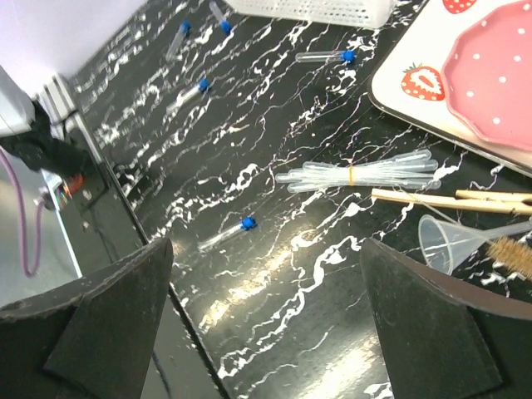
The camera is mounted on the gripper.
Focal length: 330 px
Q: Measured from the gripper's fingertips, which is closer: the strawberry-print tray at column 409, row 85 or the blue-capped tube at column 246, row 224?
A: blue-capped tube
Q: Relative to the white basket at column 352, row 12, is the gripper positioned on the left or the right in this image?
A: left
Q: Is advancing the gripper 50 centimetres enough to take its fingertips past the white basket at column 352, row 12?
A: yes
Q: Down or up in the picture: which way must the strawberry-print tray at column 409, row 85 go to end up at the white basket at column 352, row 12?
A: up
